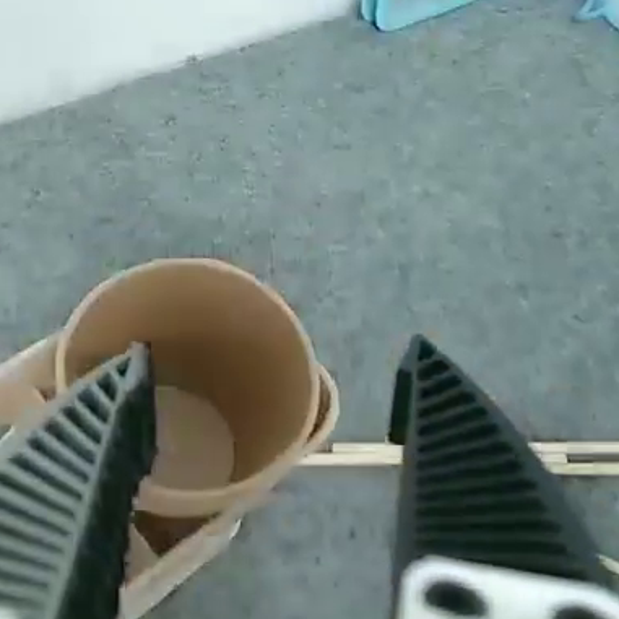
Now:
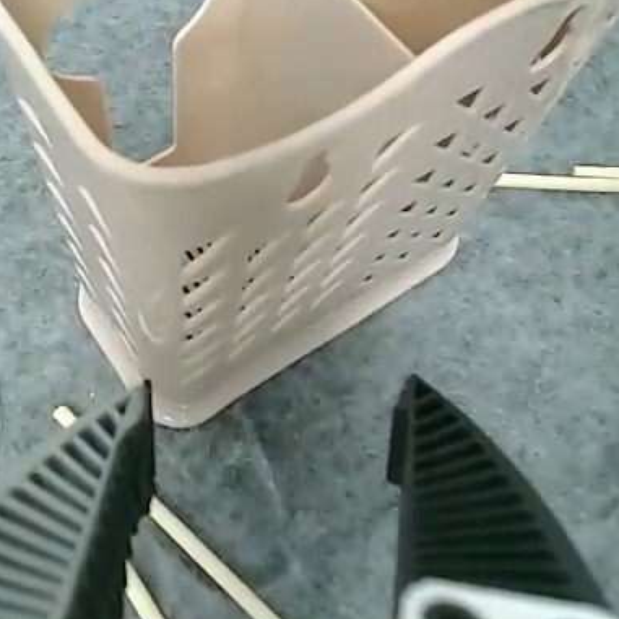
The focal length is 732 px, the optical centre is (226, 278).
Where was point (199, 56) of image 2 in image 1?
hidden
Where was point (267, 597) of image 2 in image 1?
out of view
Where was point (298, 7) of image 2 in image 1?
hidden
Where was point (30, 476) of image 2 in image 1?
on the gripper
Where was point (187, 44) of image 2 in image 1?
out of view
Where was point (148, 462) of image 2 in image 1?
on the gripper
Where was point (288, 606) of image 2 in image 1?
out of view
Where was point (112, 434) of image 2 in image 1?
on the gripper
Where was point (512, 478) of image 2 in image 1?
on the gripper
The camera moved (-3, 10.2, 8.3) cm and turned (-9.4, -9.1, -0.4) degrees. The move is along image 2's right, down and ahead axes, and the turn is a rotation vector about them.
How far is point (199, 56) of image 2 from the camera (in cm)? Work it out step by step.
Same point in image 1: hidden, so can't triangulate
Depth by eye ≈ 20.4 cm
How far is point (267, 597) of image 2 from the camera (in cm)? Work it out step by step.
Same point in image 1: out of view, so can't triangulate
Depth by eye ≈ 22.6 cm
